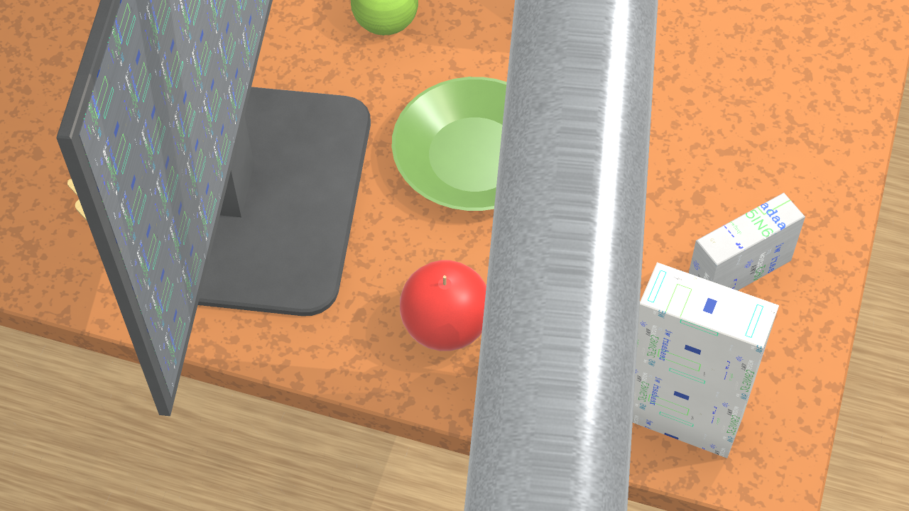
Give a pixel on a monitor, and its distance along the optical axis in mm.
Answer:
(179, 160), 1050 mm

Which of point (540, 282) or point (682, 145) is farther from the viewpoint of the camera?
point (682, 145)

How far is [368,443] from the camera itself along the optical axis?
2.12 m

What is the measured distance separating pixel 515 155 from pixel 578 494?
0.372 feet

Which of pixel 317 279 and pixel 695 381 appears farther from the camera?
pixel 317 279

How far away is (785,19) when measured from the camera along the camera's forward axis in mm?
1433

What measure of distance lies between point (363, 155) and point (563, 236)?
87.3 centimetres

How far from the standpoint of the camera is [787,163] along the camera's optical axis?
4.422 ft

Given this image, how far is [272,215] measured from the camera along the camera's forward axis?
131.2 cm

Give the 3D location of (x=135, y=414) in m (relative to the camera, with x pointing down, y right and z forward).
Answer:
(0.216, -0.433, 2.147)

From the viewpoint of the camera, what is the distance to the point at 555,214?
0.49 meters

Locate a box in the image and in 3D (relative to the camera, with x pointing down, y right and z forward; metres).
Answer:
(749,245), at (-0.008, 0.228, 1.225)

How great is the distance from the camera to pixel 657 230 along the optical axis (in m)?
1.31

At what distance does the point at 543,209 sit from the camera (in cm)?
49.1

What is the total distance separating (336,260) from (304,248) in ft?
0.10

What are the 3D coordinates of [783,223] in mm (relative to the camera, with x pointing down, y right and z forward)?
(-25, 257, 1236)

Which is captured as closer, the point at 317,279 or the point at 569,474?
the point at 569,474

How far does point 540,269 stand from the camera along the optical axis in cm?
48.3

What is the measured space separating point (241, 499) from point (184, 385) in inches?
7.51
